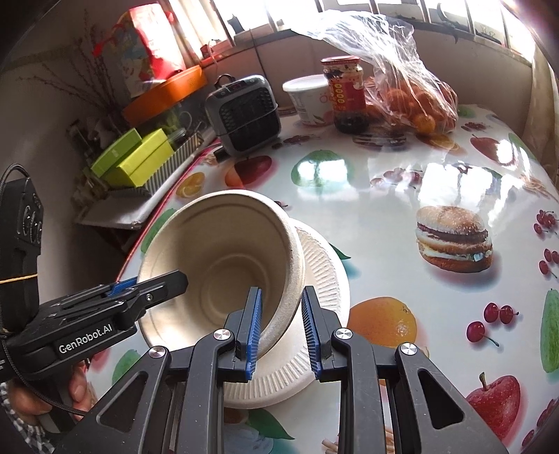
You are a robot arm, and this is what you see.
The segment joining the surface at (x=179, y=265) and the surface at (x=248, y=121) has a length of 269 mm.
Between the surface at (x=392, y=286) and the surface at (x=379, y=115), the distance is 309 mm.
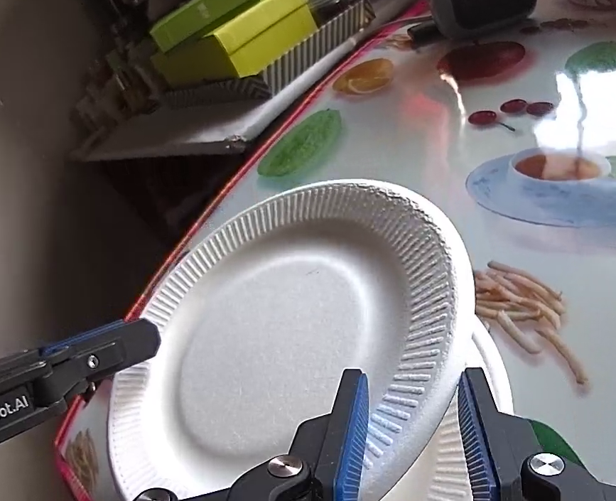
The segment joining the surface at (x=440, y=311) and the surface at (x=440, y=121) has a length of 216 mm.
Between the surface at (x=325, y=352) and the surface at (x=357, y=297), the distance is 25 mm.
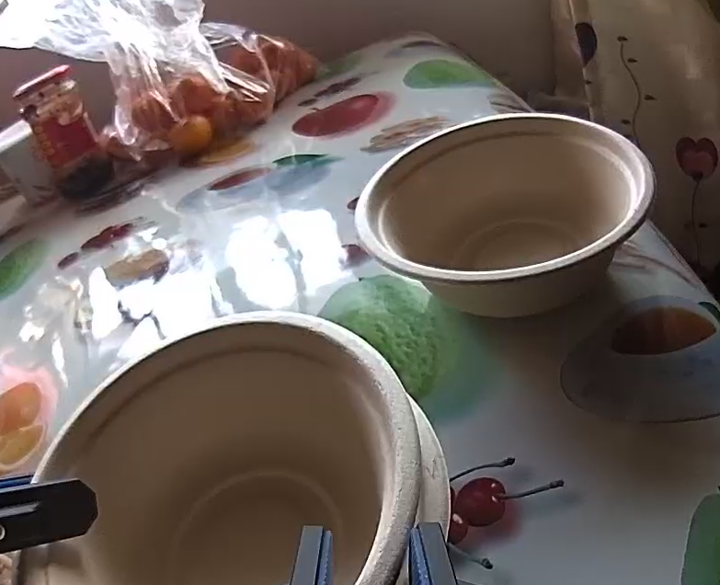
The segment joining the surface at (x=238, y=274) and the surface at (x=134, y=177) has a length of 274 mm.
Between the surface at (x=428, y=358) and the surface at (x=563, y=567), the distance is 110 mm.
